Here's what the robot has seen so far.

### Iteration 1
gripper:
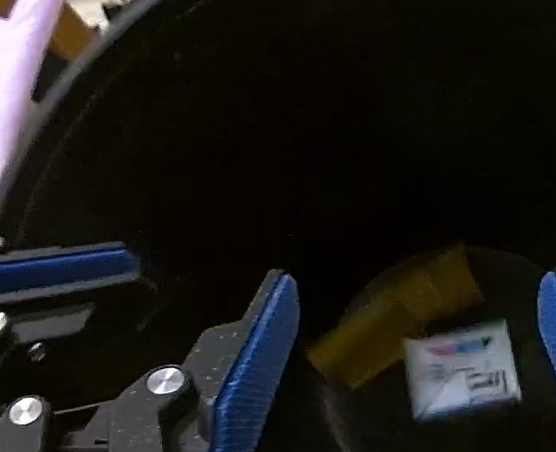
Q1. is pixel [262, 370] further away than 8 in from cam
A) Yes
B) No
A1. B)

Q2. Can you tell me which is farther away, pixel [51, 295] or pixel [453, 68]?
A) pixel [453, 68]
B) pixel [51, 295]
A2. A)

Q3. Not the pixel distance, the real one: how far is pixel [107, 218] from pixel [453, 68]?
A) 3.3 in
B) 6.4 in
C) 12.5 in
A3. B)


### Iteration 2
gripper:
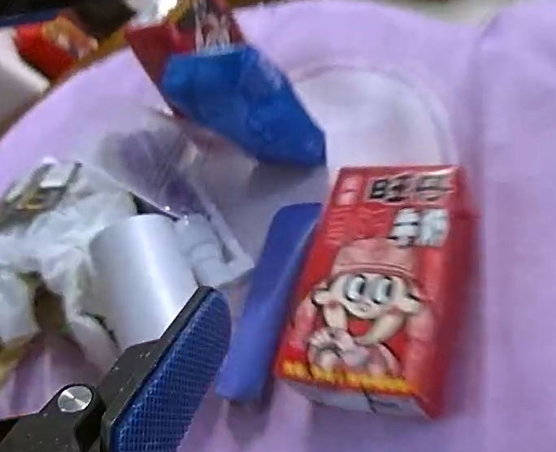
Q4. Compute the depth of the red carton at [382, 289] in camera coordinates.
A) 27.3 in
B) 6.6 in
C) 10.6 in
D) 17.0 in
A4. B)


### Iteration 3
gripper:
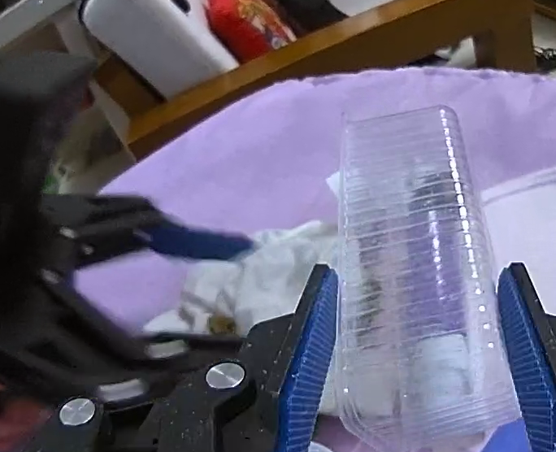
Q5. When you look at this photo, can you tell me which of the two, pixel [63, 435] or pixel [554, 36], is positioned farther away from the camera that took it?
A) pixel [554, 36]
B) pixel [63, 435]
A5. A)

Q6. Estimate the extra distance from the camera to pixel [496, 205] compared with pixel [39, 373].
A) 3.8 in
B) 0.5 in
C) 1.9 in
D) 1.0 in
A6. A)

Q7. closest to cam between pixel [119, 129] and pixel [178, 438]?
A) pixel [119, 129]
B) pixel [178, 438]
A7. B)

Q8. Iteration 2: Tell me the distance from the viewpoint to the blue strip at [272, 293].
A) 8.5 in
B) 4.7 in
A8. A)

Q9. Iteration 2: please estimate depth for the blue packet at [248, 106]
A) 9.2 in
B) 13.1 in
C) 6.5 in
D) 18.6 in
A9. A)

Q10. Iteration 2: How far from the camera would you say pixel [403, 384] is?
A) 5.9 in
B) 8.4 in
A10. A)

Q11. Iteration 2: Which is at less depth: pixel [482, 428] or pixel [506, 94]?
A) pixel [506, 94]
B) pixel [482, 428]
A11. B)

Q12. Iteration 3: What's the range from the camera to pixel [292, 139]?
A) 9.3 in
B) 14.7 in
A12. B)

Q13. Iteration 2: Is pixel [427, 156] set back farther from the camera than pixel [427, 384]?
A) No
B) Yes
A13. B)

